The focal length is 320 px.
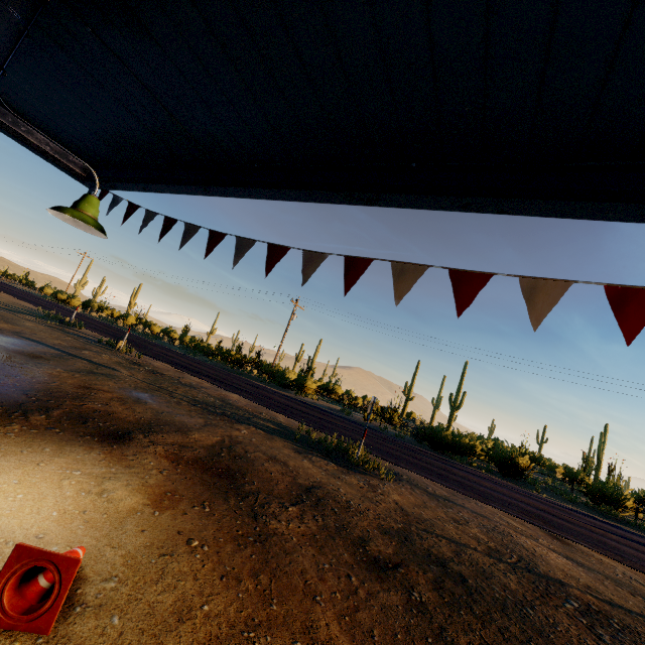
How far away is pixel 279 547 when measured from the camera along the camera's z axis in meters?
3.73

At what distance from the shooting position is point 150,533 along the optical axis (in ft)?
10.5

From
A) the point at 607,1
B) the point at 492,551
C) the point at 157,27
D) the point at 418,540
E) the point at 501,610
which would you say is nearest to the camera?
the point at 607,1

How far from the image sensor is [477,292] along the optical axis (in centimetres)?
253

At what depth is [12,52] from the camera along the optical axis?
250 cm

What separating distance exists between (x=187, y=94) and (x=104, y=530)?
4361 millimetres

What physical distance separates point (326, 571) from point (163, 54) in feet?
17.8

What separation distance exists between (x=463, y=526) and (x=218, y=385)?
10.7 meters

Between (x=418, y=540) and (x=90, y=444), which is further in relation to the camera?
(x=418, y=540)

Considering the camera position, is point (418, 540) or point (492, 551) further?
point (492, 551)

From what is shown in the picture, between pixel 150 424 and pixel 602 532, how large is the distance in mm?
14150

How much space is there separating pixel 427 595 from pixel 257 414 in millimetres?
7799

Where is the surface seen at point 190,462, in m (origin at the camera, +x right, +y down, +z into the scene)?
(-2.11, 2.24, 5.18)

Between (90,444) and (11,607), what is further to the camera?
(90,444)

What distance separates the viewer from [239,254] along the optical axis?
3.81 metres

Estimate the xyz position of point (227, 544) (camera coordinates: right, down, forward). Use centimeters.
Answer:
(-102, 239, 347)

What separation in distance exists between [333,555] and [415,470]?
278 inches

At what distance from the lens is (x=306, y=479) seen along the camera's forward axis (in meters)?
6.14

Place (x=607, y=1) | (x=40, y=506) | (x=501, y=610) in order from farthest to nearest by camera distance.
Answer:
1. (x=501, y=610)
2. (x=40, y=506)
3. (x=607, y=1)

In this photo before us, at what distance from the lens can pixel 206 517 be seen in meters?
3.81

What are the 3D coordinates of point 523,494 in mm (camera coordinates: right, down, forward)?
(8324, 7114, 13352)

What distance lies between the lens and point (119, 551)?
285 cm

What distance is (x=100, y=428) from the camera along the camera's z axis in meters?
5.27
